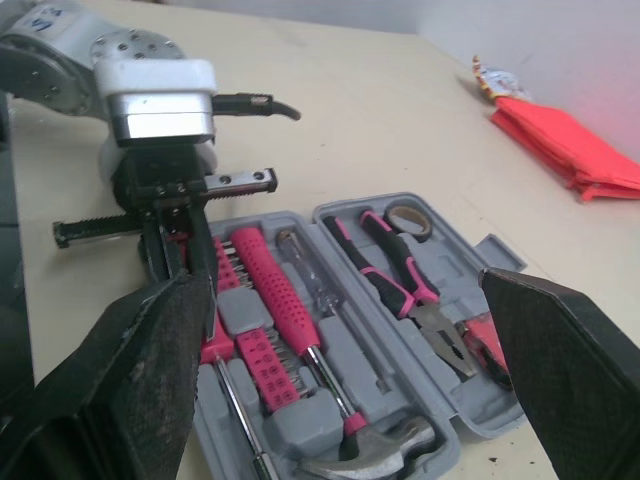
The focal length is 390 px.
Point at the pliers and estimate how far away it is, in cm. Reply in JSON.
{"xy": [412, 299], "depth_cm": 26.8}
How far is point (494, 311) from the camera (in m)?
0.095
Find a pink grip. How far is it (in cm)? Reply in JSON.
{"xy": [292, 319], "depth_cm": 23.2}
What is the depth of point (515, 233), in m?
0.408
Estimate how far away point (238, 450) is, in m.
0.182
